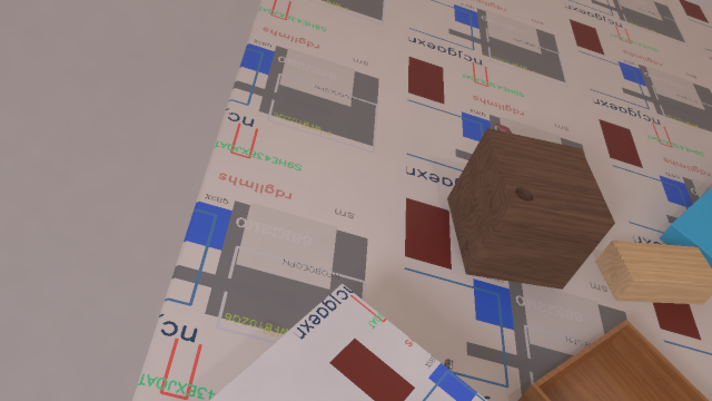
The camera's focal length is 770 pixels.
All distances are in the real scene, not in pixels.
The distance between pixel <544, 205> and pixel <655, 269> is 14.0 centimetres.
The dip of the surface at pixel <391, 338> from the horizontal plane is 0°.
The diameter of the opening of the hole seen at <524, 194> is 1.4 centimetres.
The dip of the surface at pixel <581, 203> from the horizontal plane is 0°.
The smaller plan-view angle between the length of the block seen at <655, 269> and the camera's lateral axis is 12°.
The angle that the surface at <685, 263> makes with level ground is 0°.
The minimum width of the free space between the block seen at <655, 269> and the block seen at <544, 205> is 4.3 centimetres.
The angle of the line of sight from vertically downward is 50°.
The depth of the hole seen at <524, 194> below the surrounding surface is 0.8 centimetres.
